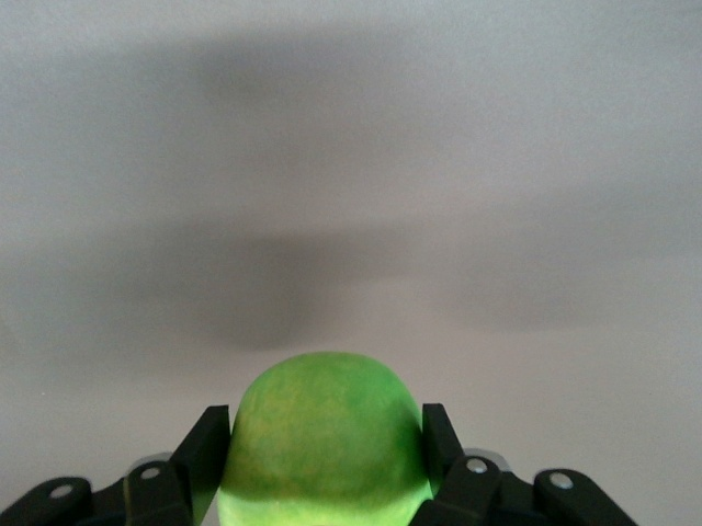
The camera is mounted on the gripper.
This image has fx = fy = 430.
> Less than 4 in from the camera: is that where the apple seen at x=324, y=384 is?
no
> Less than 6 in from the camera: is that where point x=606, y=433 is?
no
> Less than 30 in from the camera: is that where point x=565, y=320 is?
yes
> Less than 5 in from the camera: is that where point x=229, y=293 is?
no
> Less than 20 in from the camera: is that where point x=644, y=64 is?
yes
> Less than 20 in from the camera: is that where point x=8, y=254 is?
yes
